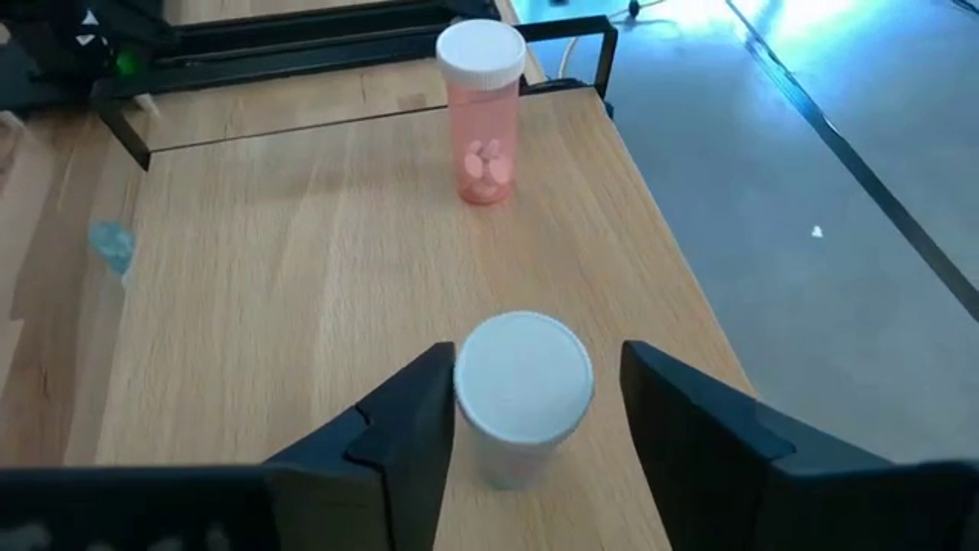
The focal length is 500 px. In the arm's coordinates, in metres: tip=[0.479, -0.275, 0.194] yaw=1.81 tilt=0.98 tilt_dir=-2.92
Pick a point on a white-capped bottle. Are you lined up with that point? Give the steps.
White-capped bottle: at (523, 392)
Where the gripper would land if it went straight down: (548, 359)
Error right in the image: about -0.007 m
Error up in the image: about -0.014 m
Image right, in the arm's axes = (cos(yaw), sin(yaw)) = (cos(1.81), sin(1.81)) = (-0.237, 0.972)
Image up, in the arm's axes = (-sin(yaw), cos(yaw)) = (-0.972, -0.237)
Move = error right * image right + error up * image up = -0.007 * (-0.237, 0.972) + (-0.014) * (-0.972, -0.237) = (0.015, -0.003) m
Goal = tip + move = (0.479, -0.275) + (0.015, -0.003) = (0.494, -0.278) m
Length of the move = sqrt(0.015^2 + (-0.003)^2) = 0.015 m
Lined up (within 0.02 m)? 0.015 < 0.02, so yes
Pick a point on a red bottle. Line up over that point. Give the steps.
Red bottle: at (482, 110)
Where the gripper would land if it went straight down: (548, 359)
Error right in the image: about -0.017 m
Error up in the image: about 0.083 m
Image right, in the arm's axes = (cos(yaw), sin(yaw)) = (cos(1.81), sin(1.81)) = (-0.237, 0.972)
Image up, in the arm's axes = (-sin(yaw), cos(yaw)) = (-0.972, -0.237)
Move = error right * image right + error up * image up = -0.017 * (-0.237, 0.972) + 0.083 * (-0.972, -0.237) = (-0.077, -0.036) m
Goal = tip + move = (0.479, -0.275) + (-0.077, -0.036) = (0.402, -0.311) m
Length of the move = sqrt((-0.077)^2 + (-0.036)^2) = 0.085 m
Lined up already (within 0.02 m)? 0.085 >= 0.02, so no
